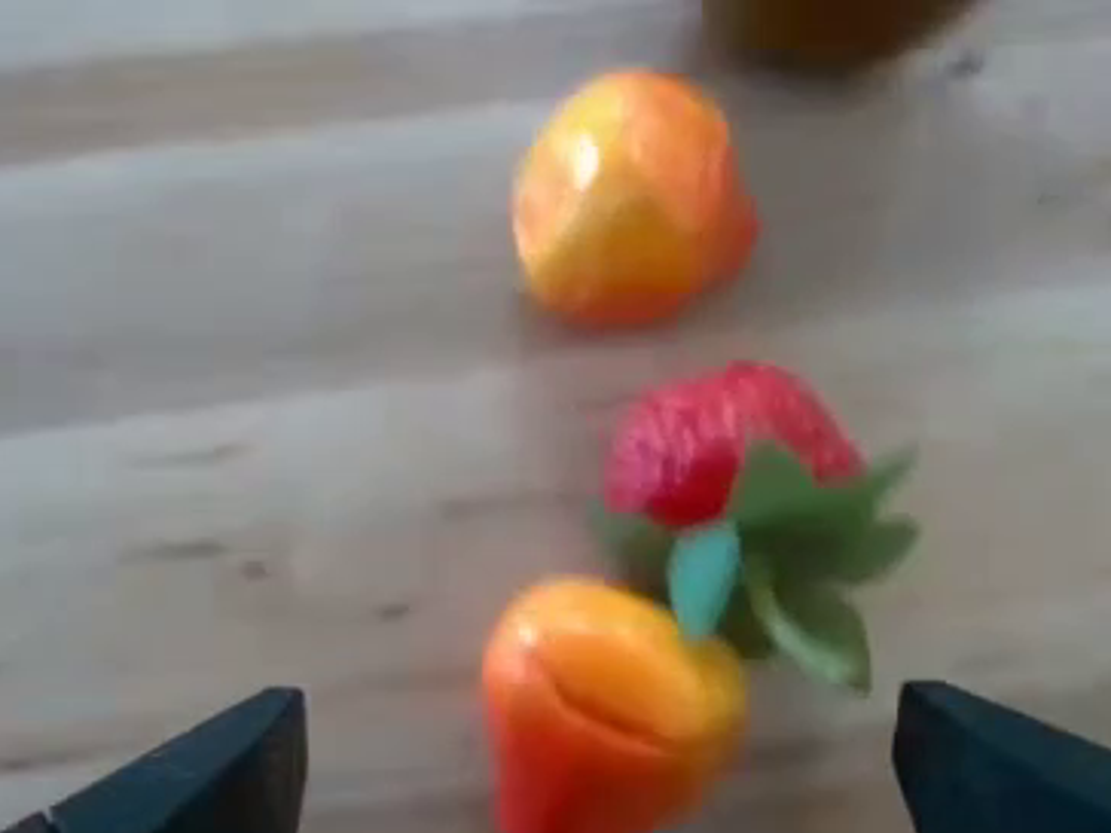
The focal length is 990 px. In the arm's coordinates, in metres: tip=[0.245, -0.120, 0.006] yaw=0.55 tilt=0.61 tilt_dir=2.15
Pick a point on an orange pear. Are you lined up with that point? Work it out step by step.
Orange pear: pixel (599, 733)
Spot straight below the gripper: (620, 716)
Offset right in the image ~ -0.002 m
Offset up in the image ~ -0.002 m
Image right, in the arm's axes = (cos(yaw), sin(yaw)) = (cos(0.55), sin(0.55)) = (0.853, 0.523)
Image up, in the arm's axes = (-sin(yaw), cos(yaw)) = (-0.523, 0.853)
Move = offset right * image right + offset up * image up = -0.002 * (0.853, 0.523) + (-0.002) * (-0.523, 0.853) = (-0.001, -0.003) m
New position = tip + move = (0.245, -0.120) + (-0.001, -0.003) = (0.244, -0.123) m
Length of the move = sqrt((-0.001)**2 + (-0.003)**2) = 0.003 m
Lined up (within 0.02 m)? 0.003 < 0.02, so yes
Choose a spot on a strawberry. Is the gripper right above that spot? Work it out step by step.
Strawberry: pixel (737, 492)
Spot straight below the gripper: (620, 716)
Offset right in the image ~ 0.012 m
Offset up in the image ~ 0.023 m
Image right, in the arm's axes = (cos(yaw), sin(yaw)) = (cos(0.55), sin(0.55)) = (0.853, 0.523)
Image up, in the arm's axes = (-sin(yaw), cos(yaw)) = (-0.523, 0.853)
Move = offset right * image right + offset up * image up = 0.012 * (0.853, 0.523) + 0.023 * (-0.523, 0.853) = (-0.002, 0.026) m
New position = tip + move = (0.245, -0.120) + (-0.002, 0.026) = (0.243, -0.094) m
Length of the move = sqrt((-0.002)**2 + 0.026**2) = 0.026 m
Lined up (within 0.02 m)? 0.026 >= 0.02, so no
